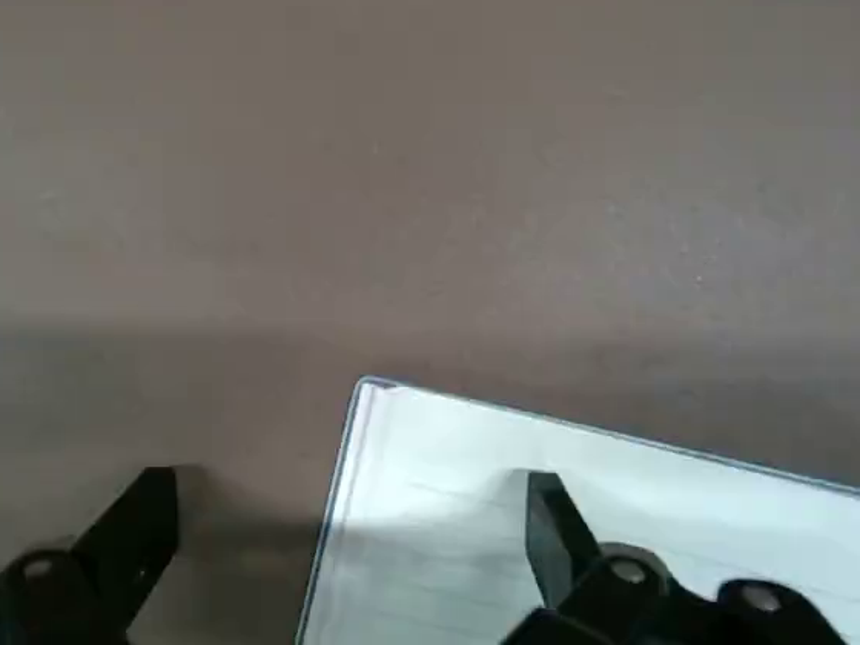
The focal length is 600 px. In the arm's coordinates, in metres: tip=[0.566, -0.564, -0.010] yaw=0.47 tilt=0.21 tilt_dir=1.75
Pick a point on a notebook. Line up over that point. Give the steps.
Notebook: at (420, 564)
Where the gripper would land: (355, 478)
Gap right in the picture ~ 0.016 m
Gap up in the picture ~ -0.017 m
Picture right, in the arm's axes = (cos(yaw), sin(yaw)) = (cos(0.47), sin(0.47)) = (0.892, 0.453)
Picture up, in the arm's axes = (-sin(yaw), cos(yaw)) = (-0.453, 0.892)
Move = gap right * picture right + gap up * picture up = 0.016 * (0.892, 0.453) + (-0.017) * (-0.453, 0.892) = (0.022, -0.008) m
Goal = tip + move = (0.566, -0.564) + (0.022, -0.008) = (0.588, -0.572) m
Length of the move = sqrt(0.022**2 + (-0.008)**2) = 0.023 m
Already lined up (within 0.02 m)? 0.023 >= 0.02, so no
